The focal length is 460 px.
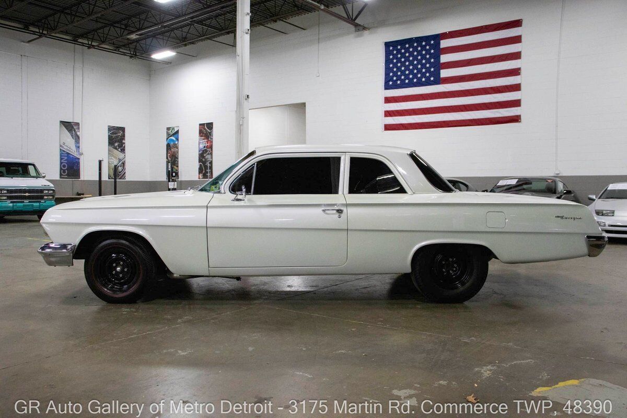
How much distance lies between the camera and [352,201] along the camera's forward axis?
175 inches

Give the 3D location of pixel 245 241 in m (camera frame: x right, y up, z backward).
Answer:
(-0.65, -0.31, -4.43)

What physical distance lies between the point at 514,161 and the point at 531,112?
144 centimetres

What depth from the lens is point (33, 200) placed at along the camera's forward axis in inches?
543

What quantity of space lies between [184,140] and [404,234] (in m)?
18.7

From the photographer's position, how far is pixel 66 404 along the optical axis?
2.57 metres

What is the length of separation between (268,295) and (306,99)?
1329cm

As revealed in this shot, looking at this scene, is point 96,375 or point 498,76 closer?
point 96,375

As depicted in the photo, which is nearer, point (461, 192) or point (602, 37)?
point (461, 192)

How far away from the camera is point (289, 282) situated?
19.2ft

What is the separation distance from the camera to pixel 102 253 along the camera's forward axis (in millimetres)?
4582

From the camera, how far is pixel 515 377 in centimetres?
293

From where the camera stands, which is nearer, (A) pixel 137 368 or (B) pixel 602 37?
(A) pixel 137 368

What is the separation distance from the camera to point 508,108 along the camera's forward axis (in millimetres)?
13484

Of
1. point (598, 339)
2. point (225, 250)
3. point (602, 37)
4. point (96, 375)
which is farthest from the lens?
point (602, 37)

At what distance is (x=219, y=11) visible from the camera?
16812 mm

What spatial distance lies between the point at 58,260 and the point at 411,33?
13.4 metres

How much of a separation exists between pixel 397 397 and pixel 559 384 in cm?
105

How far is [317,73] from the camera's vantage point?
1706 cm

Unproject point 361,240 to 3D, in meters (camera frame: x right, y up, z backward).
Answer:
(0.46, -0.30, -4.42)

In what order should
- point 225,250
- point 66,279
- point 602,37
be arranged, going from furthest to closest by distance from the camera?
point 602,37, point 66,279, point 225,250

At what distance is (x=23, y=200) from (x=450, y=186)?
1321 cm

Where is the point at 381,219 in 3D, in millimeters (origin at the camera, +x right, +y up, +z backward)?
(650, -97, -4398)
